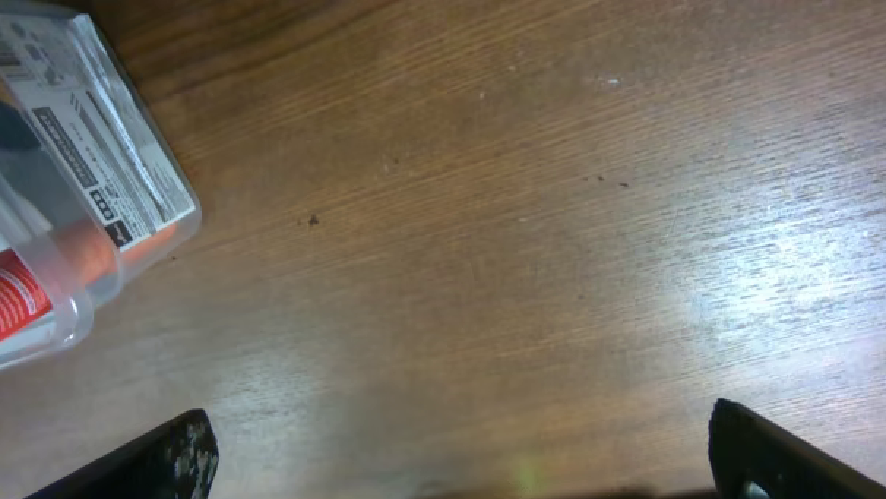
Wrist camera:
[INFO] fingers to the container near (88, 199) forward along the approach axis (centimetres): 10
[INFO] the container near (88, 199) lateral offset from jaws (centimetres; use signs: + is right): -14
